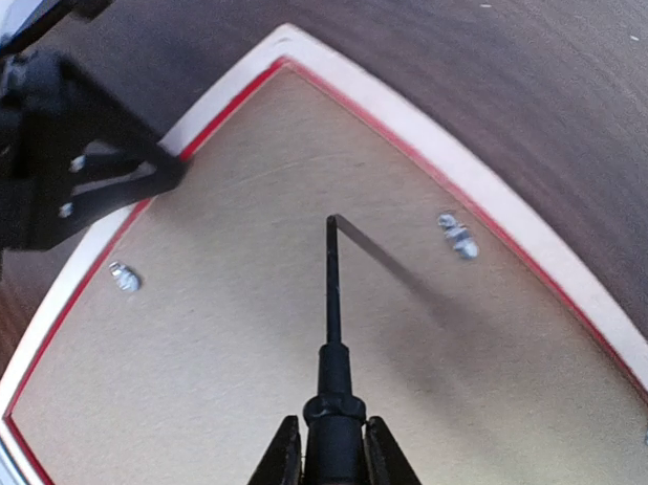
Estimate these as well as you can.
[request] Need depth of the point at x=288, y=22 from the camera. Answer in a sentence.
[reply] From the viewpoint of this photo, the point at x=288, y=22 is 18.7 cm away.
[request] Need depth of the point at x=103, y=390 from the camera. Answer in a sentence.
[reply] From the viewpoint of this photo, the point at x=103, y=390 is 15.9 cm away.
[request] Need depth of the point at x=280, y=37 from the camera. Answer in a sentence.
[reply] From the viewpoint of this photo, the point at x=280, y=37 is 16.4 cm away.
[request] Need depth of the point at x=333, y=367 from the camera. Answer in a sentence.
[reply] From the viewpoint of this photo, the point at x=333, y=367 is 9.9 cm away.
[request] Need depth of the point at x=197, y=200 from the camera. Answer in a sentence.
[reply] From the viewpoint of this photo, the point at x=197, y=200 is 16.6 cm away.
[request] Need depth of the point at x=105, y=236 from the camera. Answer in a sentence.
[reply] From the viewpoint of this photo, the point at x=105, y=236 is 16.6 cm away.
